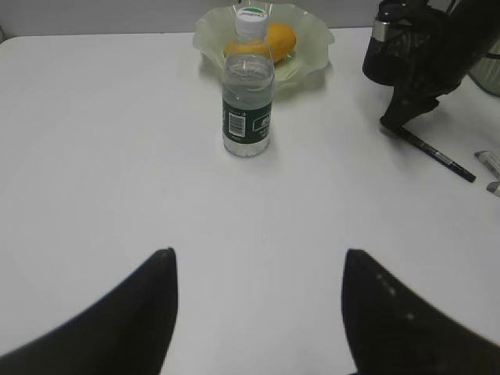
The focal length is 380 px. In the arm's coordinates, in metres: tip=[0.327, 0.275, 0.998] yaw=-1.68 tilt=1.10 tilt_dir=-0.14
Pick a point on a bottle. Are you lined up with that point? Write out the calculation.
Bottle: pixel (248, 68)
Going straight down, the gripper lands: below the image
Offset right in the image ≈ -0.001 m
Offset up in the image ≈ 0.285 m
Image right, in the arm's axes = (cos(yaw), sin(yaw)) = (cos(-1.68), sin(-1.68)) = (-0.109, -0.994)
Image up, in the arm's axes = (-sin(yaw), cos(yaw)) = (0.994, -0.109)
Move = offset right · image right + offset up · image up = -0.001 · (-0.109, -0.994) + 0.285 · (0.994, -0.109) = (0.283, -0.030) m
Goal = tip + move = (0.327, 0.275) + (0.283, -0.030) = (0.610, 0.245) m
Distance to move = √(0.283² + (-0.030)²) = 0.285 m
Lined up (within 0.02 m)? 0.285 ≥ 0.02, so no
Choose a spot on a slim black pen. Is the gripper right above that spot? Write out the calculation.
Slim black pen: pixel (401, 132)
Going straight down, the gripper lands: below the image
Offset right in the image ≈ 0.202 m
Offset up in the image ≈ 0.322 m
Image right, in the arm's axes = (cos(yaw), sin(yaw)) = (cos(-1.68), sin(-1.68)) = (-0.109, -0.994)
Image up, in the arm's axes = (-sin(yaw), cos(yaw)) = (0.994, -0.109)
Move = offset right · image right + offset up · image up = 0.202 · (-0.109, -0.994) + 0.322 · (0.994, -0.109) = (0.298, -0.236) m
Goal = tip + move = (0.327, 0.275) + (0.298, -0.236) = (0.625, 0.039) m
Distance to move = √(0.298² + (-0.236)²) = 0.380 m
Lined up (within 0.02 m)? 0.380 ≥ 0.02, so no
